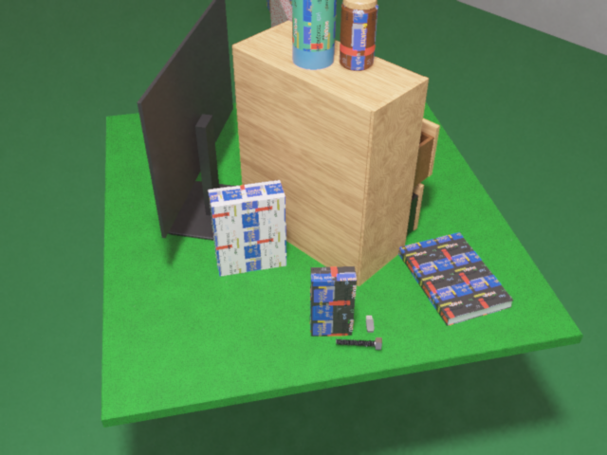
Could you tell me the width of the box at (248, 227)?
16 cm.
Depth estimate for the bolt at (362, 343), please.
140 cm.
